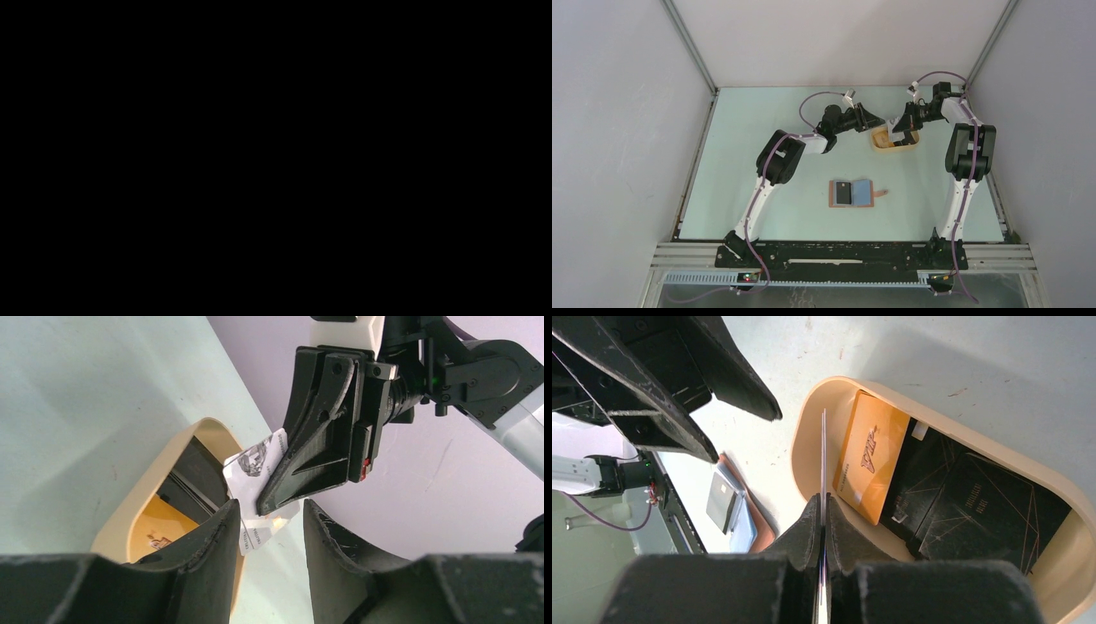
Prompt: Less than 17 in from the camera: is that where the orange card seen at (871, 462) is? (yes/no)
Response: yes

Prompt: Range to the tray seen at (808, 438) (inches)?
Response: 9.0 in

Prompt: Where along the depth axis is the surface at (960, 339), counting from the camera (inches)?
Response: 6.6 in

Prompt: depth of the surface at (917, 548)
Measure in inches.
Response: 7.4 in

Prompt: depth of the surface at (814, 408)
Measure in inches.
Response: 8.4 in

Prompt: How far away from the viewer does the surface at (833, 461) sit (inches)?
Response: 9.6 in

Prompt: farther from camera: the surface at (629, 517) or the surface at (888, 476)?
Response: the surface at (629, 517)

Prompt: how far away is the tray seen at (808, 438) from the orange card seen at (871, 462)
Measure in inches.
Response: 2.3 in

